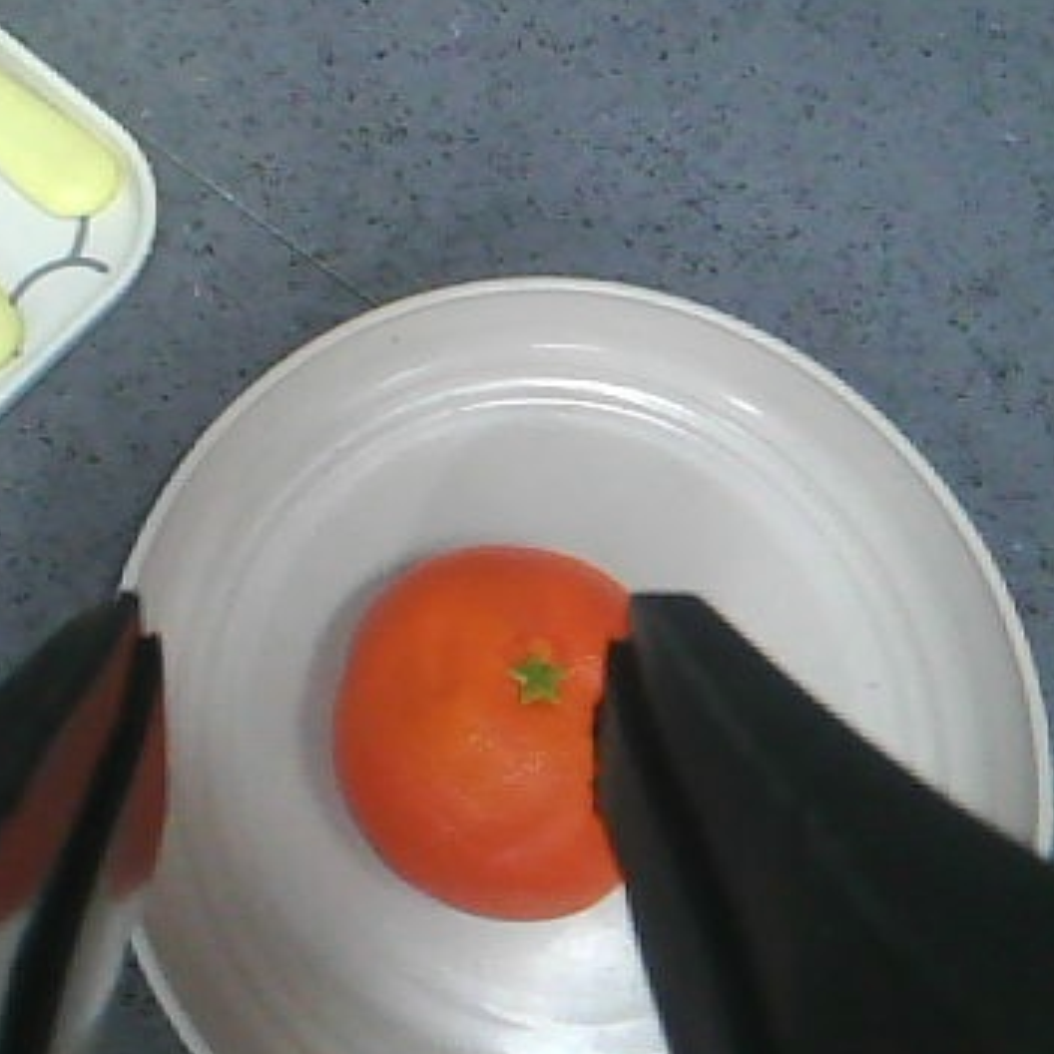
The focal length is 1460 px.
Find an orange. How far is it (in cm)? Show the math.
Pixel: (474, 678)
Endpoints: (472, 910), (485, 548)
Apparent size = sqrt((485 - 472)^2 + (910 - 548)^2) = 362 px
Real size ≈ 6.7 cm
Distance = focal length * real size / apparent size = 1460 * 6.7 / 362 = 27.0 cm
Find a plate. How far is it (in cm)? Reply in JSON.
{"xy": [627, 429], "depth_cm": 35.0}
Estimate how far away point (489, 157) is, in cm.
38.3
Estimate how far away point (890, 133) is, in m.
0.394
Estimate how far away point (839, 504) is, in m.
0.341
